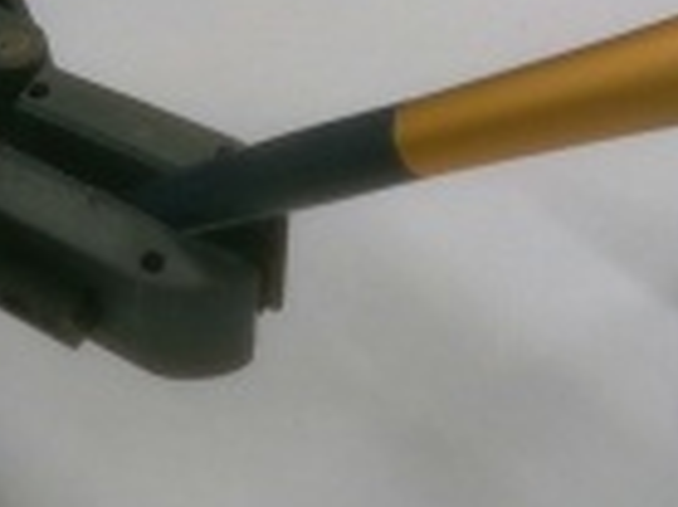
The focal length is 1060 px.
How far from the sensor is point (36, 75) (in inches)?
5.61

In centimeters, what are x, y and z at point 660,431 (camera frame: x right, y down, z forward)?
(7.0, 3.9, 24.4)

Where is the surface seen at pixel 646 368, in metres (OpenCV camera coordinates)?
(0.071, 0.026, 0.257)

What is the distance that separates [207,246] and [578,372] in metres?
0.153

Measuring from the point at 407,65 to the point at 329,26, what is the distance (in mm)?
42

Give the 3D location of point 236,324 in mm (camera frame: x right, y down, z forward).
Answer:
(-13, 8, 129)

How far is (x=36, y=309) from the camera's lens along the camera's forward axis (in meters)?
0.132

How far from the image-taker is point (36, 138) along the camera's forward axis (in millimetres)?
139

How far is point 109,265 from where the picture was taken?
0.402 feet

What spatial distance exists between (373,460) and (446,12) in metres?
0.198

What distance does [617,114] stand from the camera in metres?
0.083

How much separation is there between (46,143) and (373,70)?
9.40 inches

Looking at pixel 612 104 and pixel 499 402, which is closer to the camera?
pixel 612 104

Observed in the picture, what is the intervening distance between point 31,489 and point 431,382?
100mm

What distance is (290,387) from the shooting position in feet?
0.876

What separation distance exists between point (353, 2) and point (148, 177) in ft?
0.943

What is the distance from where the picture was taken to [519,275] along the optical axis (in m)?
0.285

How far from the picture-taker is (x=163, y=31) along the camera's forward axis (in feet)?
1.346

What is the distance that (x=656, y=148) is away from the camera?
12.40 inches
